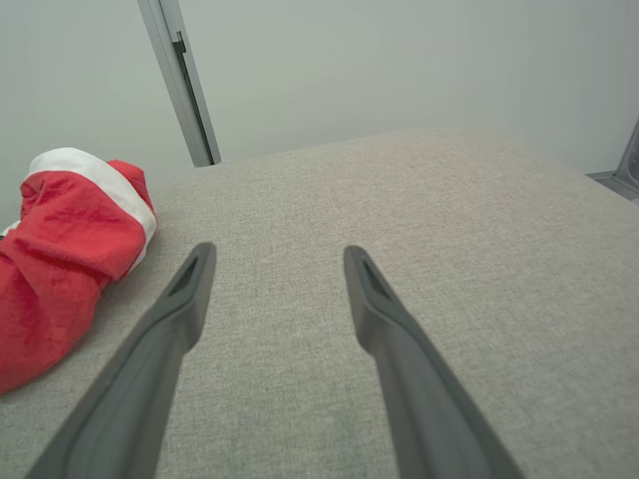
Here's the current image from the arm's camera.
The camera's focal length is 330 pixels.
Depth reading at point column 560, row 59? Give it in centimetres.
Answer:
It's 67.8 cm away.
From the camera's point of view, which is nearer: point column 148, row 376 or point column 387, row 155?
Answer:
Point column 148, row 376 is closest.
distance from camera to point column 463, row 201? Give it in centimetres.
Answer:
28.8 cm, roughly.
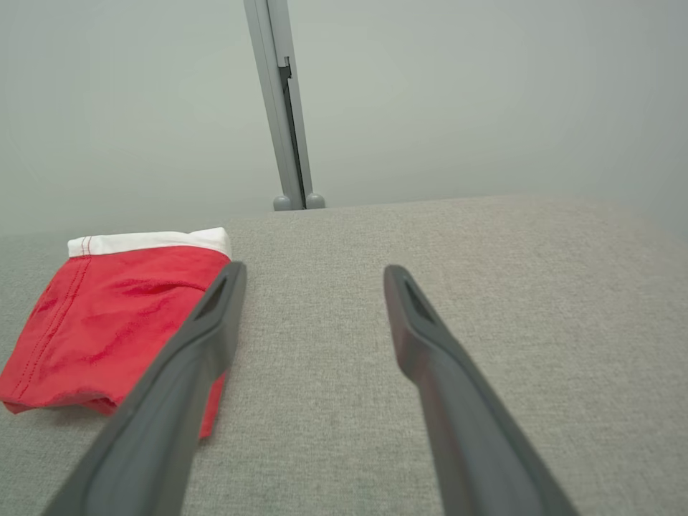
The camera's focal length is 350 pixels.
Depth reading at point column 175, row 25? Give it in centimetres.
Answer:
It's 54.7 cm away.
From the camera's point of view, which is nearer: point column 624, row 56 or point column 600, row 147?
Answer:
Point column 624, row 56 is closest.
distance from camera to point column 440, row 132? Give it in centimetres.
Answer:
63.8 cm, roughly.
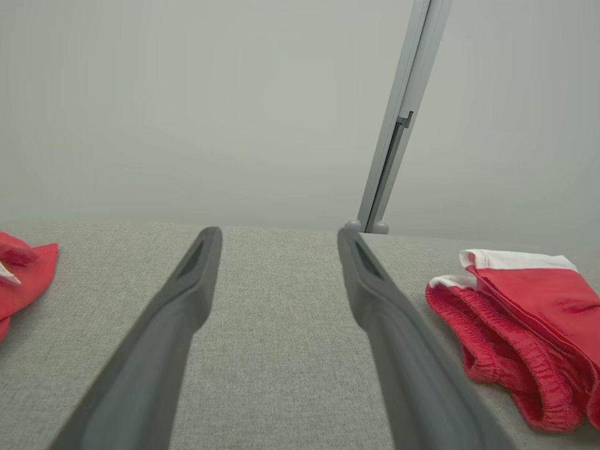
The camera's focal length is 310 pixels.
Depth reading at point column 247, row 424? Give it in centimetres.
Answer:
It's 18.6 cm away.
distance from camera to point column 14, row 91? Give it in centimetres.
Answer:
53.4 cm, roughly.
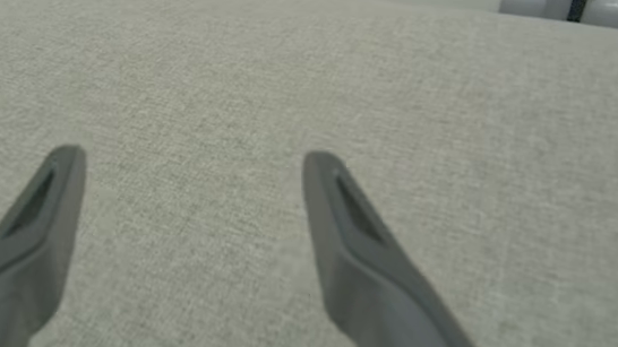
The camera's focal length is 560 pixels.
Depth reading at point column 470, row 242? Give it in centimetres.
Answer:
It's 17.7 cm away.
distance from camera to point column 385, row 17? Give it in centimetres.
Answer:
30.7 cm, roughly.
